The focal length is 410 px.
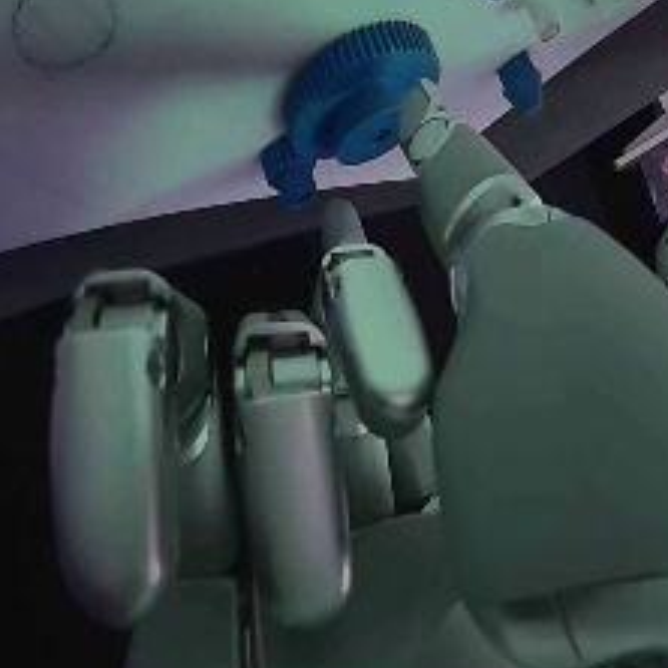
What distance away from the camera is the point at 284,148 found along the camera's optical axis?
157 mm

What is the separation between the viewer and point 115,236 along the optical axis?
17.7 cm

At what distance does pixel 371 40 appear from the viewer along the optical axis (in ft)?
0.37

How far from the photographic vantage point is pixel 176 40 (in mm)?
90

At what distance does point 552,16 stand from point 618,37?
123 mm

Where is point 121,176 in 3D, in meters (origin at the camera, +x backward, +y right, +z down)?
(-0.131, -0.076, -0.040)

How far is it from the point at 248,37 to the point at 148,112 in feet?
0.11

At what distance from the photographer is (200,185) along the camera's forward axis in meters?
0.16

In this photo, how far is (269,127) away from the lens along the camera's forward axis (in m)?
0.15

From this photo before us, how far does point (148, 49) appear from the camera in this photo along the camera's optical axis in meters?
0.09

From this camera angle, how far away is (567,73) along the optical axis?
0.21m

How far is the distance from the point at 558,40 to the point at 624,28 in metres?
0.06

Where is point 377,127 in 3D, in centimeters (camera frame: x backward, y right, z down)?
(-13.9, 1.4, -5.9)

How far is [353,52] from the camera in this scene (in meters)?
0.11

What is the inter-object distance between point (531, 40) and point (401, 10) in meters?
0.09

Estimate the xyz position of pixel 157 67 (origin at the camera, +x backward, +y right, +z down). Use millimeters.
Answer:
(-96, -50, -53)

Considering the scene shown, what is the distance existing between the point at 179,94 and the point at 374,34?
0.202 feet
